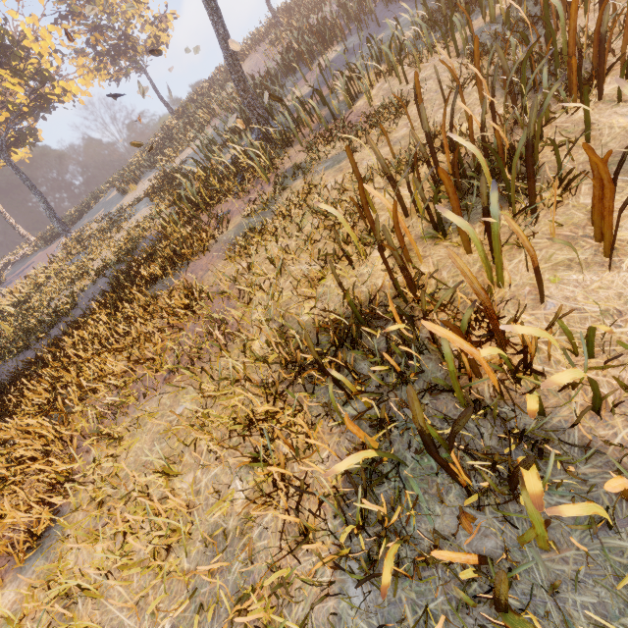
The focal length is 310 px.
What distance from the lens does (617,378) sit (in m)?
1.95

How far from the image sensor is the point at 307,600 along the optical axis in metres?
2.31

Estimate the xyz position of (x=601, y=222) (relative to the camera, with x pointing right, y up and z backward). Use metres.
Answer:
(2.35, 0.75, -2.57)

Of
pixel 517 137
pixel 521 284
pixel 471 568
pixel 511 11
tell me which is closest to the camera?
pixel 471 568

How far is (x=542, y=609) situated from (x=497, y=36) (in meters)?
9.69

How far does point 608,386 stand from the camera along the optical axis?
2064mm

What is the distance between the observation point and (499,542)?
1918 millimetres

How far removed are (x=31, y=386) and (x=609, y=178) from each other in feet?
31.9

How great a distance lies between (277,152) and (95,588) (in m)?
9.98

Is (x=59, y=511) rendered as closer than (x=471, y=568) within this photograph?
No

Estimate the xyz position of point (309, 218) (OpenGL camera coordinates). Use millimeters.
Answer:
(-86, 1873, -6148)

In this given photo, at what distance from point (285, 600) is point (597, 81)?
6.79 meters

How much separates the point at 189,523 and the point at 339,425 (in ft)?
6.19

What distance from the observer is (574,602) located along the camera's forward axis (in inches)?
64.2

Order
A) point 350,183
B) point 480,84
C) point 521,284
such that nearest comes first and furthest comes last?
point 521,284 < point 480,84 < point 350,183

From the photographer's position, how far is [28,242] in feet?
120

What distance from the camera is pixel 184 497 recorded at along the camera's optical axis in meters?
3.48

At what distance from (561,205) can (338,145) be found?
6057 mm

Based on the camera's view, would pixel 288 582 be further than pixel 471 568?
Yes

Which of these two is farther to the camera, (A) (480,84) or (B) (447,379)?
(A) (480,84)

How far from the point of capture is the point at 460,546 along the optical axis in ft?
6.59

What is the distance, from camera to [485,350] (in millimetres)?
1973

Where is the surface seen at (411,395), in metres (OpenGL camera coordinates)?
(0.49, -0.41, -1.58)
